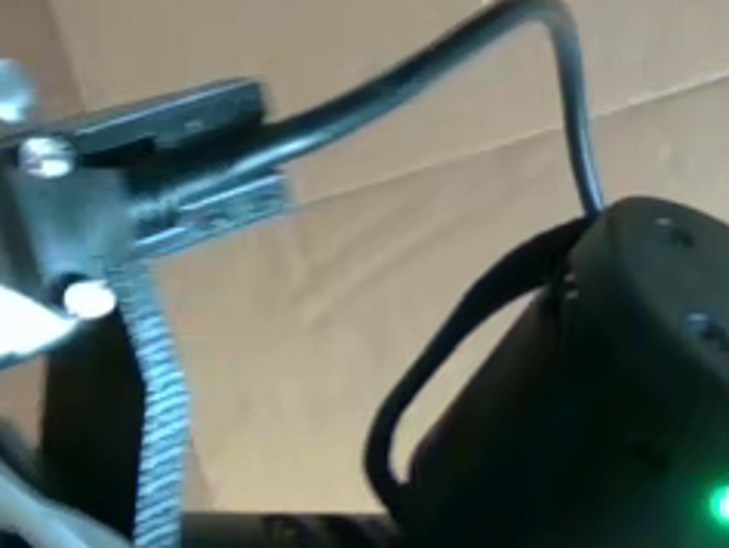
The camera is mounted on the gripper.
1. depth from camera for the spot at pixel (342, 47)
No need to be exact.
Somewhere near 34 inches.
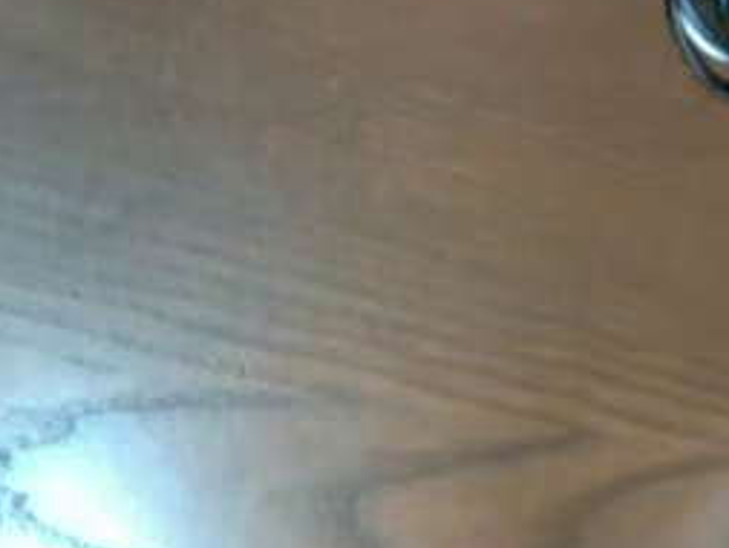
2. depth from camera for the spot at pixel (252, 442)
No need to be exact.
Somewhere near 12 inches.
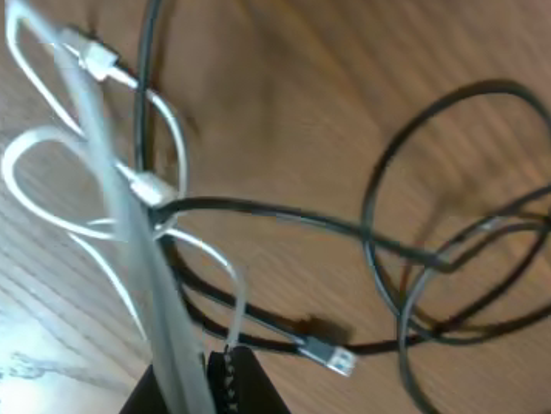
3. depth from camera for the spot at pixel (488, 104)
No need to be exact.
Somewhere near 11 inches.
